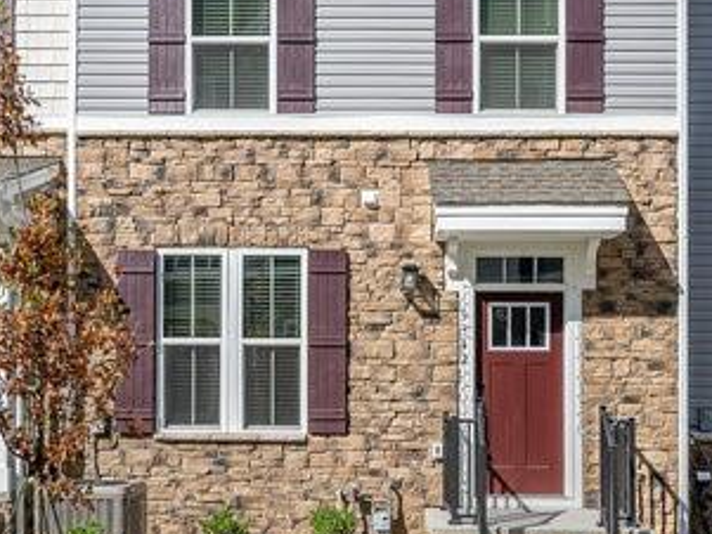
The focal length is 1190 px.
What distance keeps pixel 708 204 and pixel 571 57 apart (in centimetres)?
202

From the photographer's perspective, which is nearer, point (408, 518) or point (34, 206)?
point (34, 206)

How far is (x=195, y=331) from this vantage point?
11464 millimetres

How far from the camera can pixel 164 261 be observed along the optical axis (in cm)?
1143

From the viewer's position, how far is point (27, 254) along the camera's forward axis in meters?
6.46

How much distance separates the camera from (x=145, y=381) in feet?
37.4

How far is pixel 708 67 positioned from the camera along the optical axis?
38.0 ft

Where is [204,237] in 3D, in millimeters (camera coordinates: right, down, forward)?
(-1441, -287, 11400)

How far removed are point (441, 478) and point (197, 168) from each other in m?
3.73

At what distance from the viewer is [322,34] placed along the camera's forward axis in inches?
449

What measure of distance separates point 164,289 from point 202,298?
0.37 metres

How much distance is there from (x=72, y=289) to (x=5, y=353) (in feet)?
2.00

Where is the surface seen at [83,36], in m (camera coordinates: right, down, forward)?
(-2.61, -2.22, 11.44)

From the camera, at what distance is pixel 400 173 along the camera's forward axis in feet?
37.1

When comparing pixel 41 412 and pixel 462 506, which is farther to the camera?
pixel 462 506

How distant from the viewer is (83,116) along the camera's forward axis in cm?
1140

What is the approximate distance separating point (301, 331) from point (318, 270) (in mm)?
610

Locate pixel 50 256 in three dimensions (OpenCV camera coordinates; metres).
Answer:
(-1.66, -0.06, 6.56)

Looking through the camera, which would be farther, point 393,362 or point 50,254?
point 393,362

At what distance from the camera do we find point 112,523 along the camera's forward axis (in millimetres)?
10301

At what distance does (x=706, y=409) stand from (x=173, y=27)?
6357 millimetres
